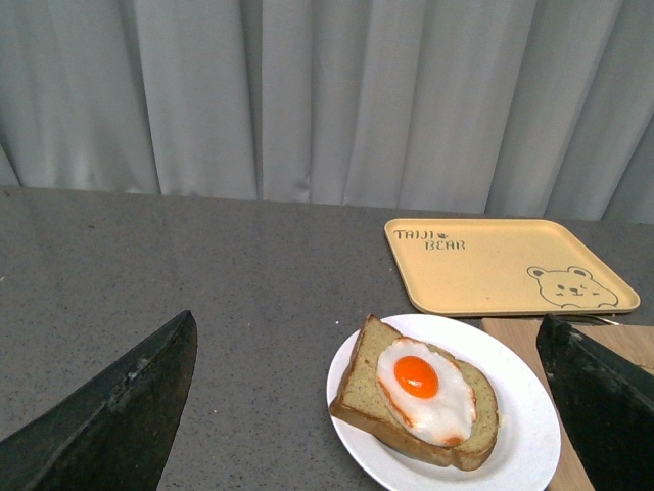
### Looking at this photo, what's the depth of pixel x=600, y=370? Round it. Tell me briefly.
That's 3 in.

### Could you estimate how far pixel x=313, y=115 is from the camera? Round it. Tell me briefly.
The depth is 26 in.

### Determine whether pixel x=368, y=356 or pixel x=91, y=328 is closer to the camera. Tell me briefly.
I'd say pixel x=368, y=356.

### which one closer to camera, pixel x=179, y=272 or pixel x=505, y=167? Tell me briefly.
Going with pixel x=179, y=272.

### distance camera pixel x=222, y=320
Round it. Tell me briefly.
Roughly 19 in.

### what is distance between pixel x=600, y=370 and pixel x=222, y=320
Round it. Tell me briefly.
I'd say 17 in.

